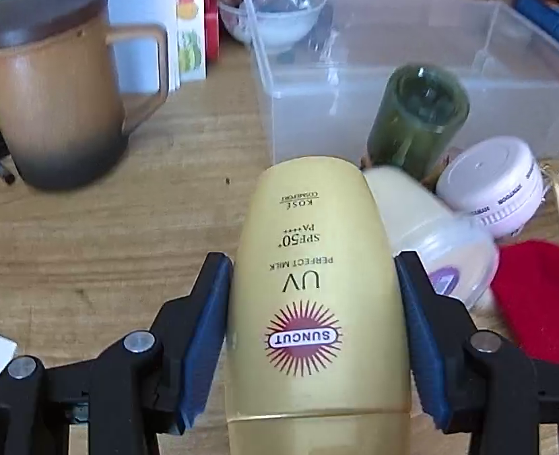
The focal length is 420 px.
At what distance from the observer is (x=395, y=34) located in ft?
1.117

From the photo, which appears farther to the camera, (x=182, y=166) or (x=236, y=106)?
(x=236, y=106)

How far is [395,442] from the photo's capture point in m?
0.084

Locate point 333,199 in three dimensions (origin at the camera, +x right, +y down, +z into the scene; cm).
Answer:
(1.5, -0.8, 11.3)

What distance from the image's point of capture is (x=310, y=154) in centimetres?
24.1

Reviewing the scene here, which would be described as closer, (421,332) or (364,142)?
(421,332)

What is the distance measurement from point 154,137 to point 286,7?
6.15 inches

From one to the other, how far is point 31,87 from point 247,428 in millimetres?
196

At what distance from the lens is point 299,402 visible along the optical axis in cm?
8.6

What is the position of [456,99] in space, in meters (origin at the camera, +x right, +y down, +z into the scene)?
(0.083, -0.058, 0.175)

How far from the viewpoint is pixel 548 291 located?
18.9 centimetres

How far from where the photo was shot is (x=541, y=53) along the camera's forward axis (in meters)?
0.286

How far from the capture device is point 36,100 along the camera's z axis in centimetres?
19.1

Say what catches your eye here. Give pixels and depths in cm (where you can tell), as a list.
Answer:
- clear plastic bin (536, 46)
- red pouch (549, 306): 18.4 cm
- yellow sunscreen bottle (317, 315): 9.4 cm
- cream jar (494, 187): 19.4 cm
- brown lidded mug (52, 87): 19.1 cm
- green bottle (419, 116): 17.2 cm

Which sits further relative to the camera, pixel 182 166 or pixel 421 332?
pixel 182 166

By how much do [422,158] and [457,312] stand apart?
0.119 m

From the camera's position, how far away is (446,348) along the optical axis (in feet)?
0.252

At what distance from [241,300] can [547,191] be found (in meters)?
0.261
